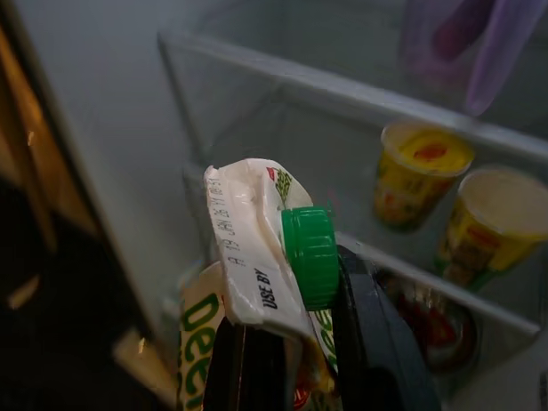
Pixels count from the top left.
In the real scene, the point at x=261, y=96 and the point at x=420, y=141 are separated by 294 mm, point to point.
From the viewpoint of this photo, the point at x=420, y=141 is 374 mm away.
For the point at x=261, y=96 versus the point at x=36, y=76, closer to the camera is the point at x=36, y=76.
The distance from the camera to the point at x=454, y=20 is 265 mm.
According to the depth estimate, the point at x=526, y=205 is 318 mm from the camera.
